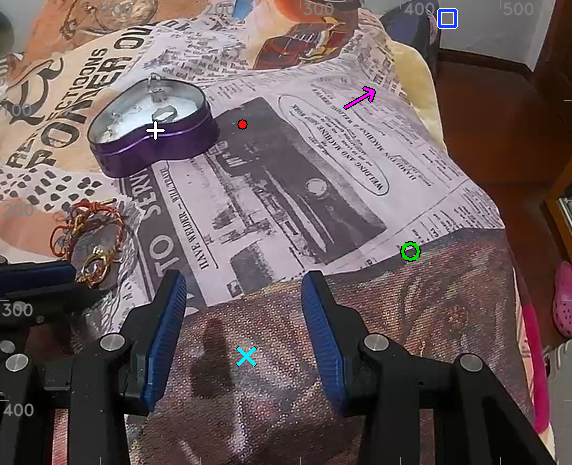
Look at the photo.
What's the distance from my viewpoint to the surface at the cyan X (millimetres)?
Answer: 142 mm
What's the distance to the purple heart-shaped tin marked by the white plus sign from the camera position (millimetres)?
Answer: 215 mm
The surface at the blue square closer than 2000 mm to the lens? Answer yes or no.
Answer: yes
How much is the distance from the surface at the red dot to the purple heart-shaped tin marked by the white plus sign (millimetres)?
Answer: 73 mm
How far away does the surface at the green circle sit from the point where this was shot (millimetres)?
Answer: 181 mm
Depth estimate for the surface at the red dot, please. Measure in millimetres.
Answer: 255 mm
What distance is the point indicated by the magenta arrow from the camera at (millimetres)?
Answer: 317 mm
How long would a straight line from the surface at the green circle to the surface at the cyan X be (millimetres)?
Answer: 106 mm
